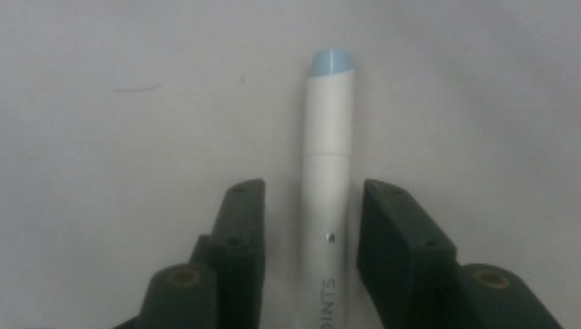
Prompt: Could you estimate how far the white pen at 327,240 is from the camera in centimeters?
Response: In camera coordinates, the white pen at 327,240 has a depth of 9.9 cm.

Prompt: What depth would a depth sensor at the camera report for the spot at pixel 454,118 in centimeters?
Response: The spot at pixel 454,118 sits 11.3 cm from the camera.

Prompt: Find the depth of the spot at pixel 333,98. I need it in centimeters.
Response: The distance between the camera and the spot at pixel 333,98 comes out to 10.4 cm.

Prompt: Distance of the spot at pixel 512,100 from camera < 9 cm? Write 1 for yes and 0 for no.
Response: 0

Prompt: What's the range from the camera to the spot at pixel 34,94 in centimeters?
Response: The estimated depth of the spot at pixel 34,94 from the camera is 11.8 cm.

